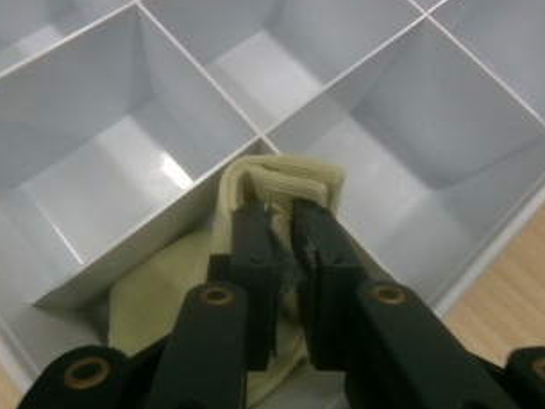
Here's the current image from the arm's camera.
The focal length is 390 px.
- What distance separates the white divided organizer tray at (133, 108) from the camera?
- 6.4 inches
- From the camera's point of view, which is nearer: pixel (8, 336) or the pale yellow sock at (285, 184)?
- pixel (8, 336)
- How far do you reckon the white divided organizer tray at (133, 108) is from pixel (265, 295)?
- 4.8 inches
